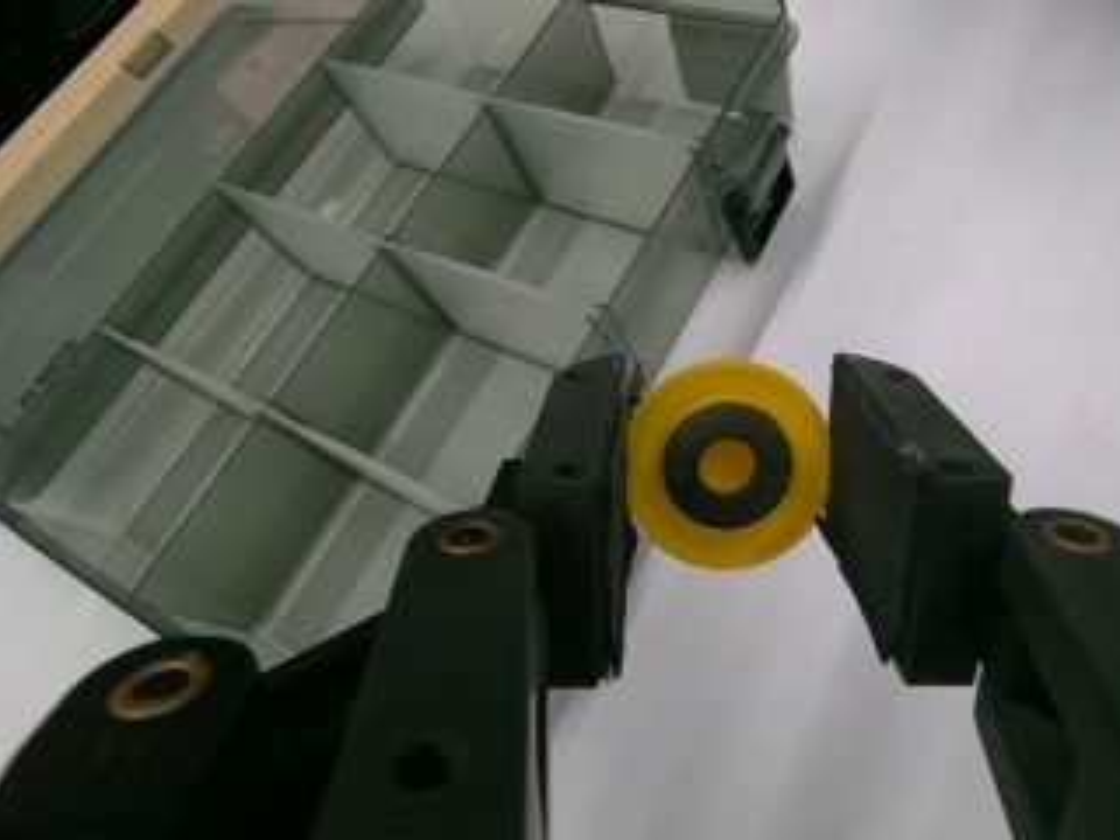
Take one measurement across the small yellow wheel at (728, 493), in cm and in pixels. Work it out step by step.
Physical size ~ 2.6 cm
Edges: (728, 362), (728, 568)
Size in the image = 568 - 362 = 206 px
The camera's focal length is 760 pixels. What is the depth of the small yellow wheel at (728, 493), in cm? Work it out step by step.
Depth = focal length * physical size / size in the image = 760 * 2.6 / 206 = 9.6 cm
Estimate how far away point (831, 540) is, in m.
0.100
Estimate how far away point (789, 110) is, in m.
0.213
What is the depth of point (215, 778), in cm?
5.1
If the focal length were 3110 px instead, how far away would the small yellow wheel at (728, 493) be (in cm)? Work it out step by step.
Depth = focal length * physical size / size in the image = 3110 * 2.6 / 206 = 39.3 cm
